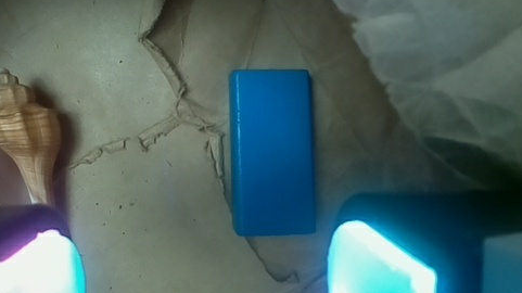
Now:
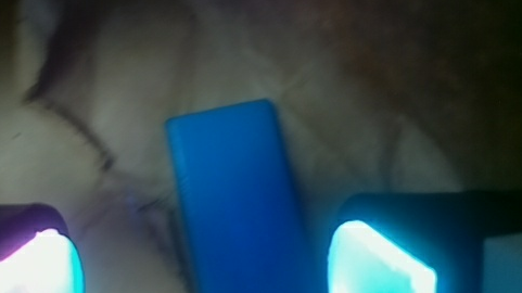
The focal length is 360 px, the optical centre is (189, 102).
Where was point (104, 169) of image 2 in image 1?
[181, 97]
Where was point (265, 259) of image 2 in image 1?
[283, 175]
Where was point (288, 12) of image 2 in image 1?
[334, 10]
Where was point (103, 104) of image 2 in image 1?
[189, 51]
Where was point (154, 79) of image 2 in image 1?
[227, 40]
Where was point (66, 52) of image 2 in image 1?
[171, 9]
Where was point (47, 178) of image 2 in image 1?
[139, 95]
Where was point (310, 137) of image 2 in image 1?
[331, 104]
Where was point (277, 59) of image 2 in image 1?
[319, 43]
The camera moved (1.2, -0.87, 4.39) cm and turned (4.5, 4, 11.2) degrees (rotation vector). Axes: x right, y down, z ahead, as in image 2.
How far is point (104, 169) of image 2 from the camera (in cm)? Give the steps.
Match in image 1: (181, 97)
Lens distortion: small
Corrected for the turn = (181, 97) rotated by (-4.5, -4, -11.2) degrees = (158, 129)
Parallax in x = 158 - 104 = 54 px
Pixels from centre = 158 - 189 = -31 px
Depth = (focal length · move right - pixels from centre · move ahead) / parallax = (360 · 1.2 - (-31) · 4.39) / 54 = (432 - (-136.09)) / 54 = 568.09 / 54 = 10.5 cm
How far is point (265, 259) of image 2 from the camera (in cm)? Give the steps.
Match in image 1: (283, 175)
Lens distortion: small
Corrected for the turn = (283, 175) rotated by (-4.5, -4, -11.2) degrees = (273, 186)
Parallax in y = 186 - 259 = -73 px
Pixels from centre = 186 - 102 = 84 px
Depth = (focal length · move down - pixels from centre · move ahead) / parallax = (360 · (-0.87) - 84 · 4.39) / (-73) = (-313.2 - 368.76) / (-73) = -681.96 / (-73) = 9.3 cm
